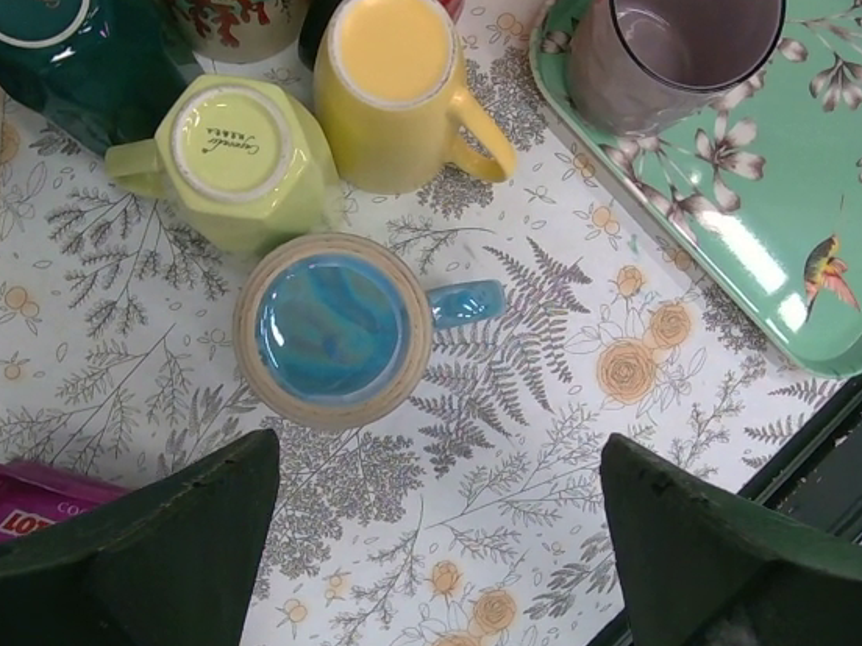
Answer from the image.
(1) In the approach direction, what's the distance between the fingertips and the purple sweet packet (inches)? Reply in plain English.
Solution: About 2.5 inches.
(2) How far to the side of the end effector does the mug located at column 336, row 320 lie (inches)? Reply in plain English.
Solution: 1.7 inches to the left, approximately.
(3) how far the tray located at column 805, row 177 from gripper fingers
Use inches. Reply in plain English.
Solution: Looks like 14.5 inches.
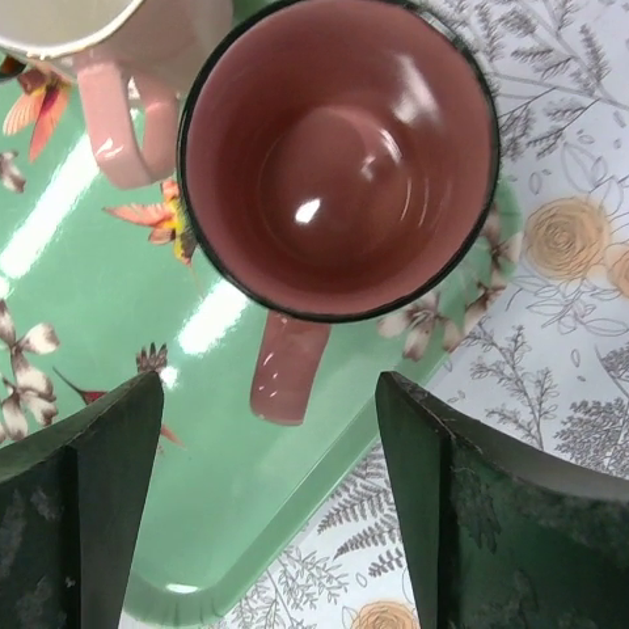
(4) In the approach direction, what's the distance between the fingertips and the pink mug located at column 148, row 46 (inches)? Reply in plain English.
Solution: About 3.5 inches.
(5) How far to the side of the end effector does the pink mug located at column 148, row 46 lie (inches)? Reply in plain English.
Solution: 1.4 inches to the left, approximately.
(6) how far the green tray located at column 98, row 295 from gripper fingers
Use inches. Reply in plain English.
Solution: Looks like 6.3 inches.
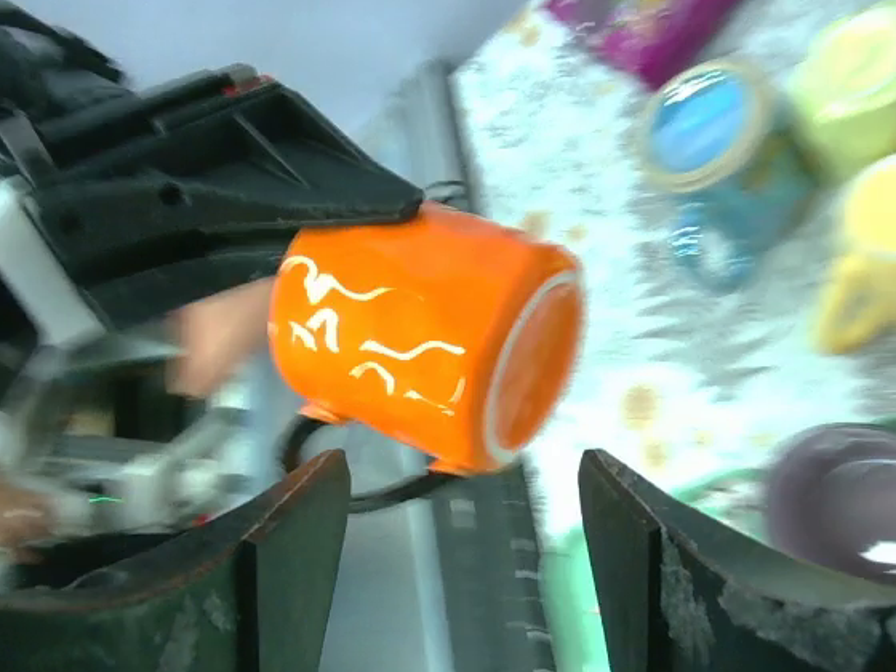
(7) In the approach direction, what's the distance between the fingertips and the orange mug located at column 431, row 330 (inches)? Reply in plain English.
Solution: About 1.9 inches.
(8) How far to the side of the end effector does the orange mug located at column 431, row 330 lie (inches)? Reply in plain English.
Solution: 0.3 inches to the left, approximately.
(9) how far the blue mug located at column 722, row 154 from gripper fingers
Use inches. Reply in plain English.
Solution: Looks like 11.6 inches.
